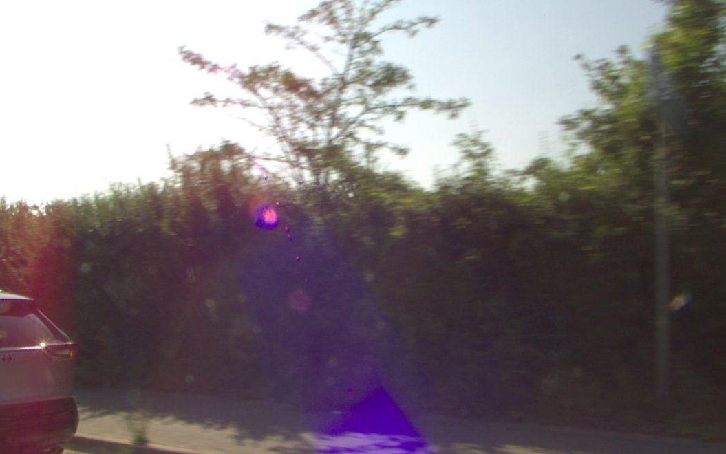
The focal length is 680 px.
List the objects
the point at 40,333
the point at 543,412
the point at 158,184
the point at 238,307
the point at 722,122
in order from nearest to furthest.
the point at 40,333, the point at 543,412, the point at 722,122, the point at 238,307, the point at 158,184

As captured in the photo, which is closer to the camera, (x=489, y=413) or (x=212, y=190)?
(x=489, y=413)

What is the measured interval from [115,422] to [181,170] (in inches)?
230

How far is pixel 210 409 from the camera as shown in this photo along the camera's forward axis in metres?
8.30

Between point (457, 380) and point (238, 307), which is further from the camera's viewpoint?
point (238, 307)

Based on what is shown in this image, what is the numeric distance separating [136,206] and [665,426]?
26.2ft

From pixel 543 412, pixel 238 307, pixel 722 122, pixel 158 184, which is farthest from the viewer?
pixel 158 184

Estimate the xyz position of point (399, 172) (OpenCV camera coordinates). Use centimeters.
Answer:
(48, -71, 949)

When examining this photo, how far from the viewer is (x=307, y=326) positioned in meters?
9.23

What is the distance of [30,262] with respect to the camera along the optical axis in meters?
11.9

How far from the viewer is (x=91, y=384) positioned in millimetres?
4861

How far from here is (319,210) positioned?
372 inches

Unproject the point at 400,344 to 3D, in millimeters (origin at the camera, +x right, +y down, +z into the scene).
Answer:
(461, 1403, 8323)

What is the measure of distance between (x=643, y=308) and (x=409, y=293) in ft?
8.54

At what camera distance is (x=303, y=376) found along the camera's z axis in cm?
882

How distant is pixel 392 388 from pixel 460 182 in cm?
263

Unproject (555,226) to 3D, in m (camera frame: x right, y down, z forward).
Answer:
(2.19, 0.01, 7.97)

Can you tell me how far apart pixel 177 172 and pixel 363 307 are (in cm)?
381

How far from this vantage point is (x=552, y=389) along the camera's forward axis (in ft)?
24.4

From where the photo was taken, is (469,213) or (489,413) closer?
(489,413)

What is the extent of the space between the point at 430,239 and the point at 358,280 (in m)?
1.11

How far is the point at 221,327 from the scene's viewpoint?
32.5ft

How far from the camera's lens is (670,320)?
23.4 ft
